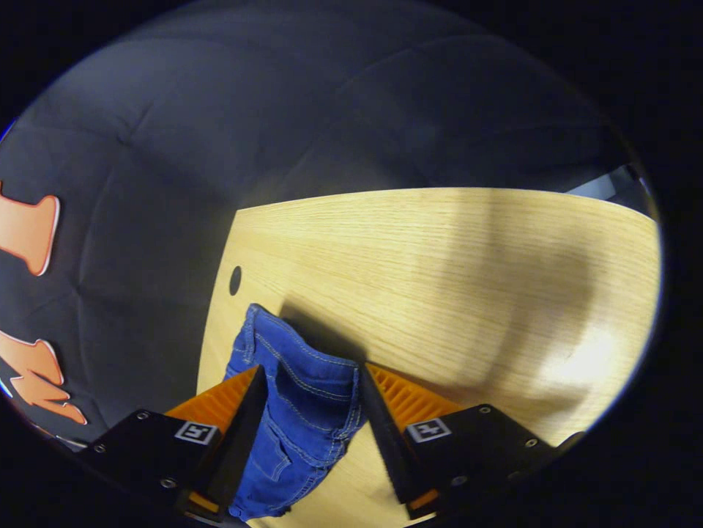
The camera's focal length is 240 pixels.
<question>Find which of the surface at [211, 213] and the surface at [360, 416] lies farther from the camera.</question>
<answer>surface at [211, 213]</answer>
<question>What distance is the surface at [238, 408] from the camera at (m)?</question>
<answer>0.08</answer>
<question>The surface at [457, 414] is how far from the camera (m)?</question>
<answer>0.07</answer>
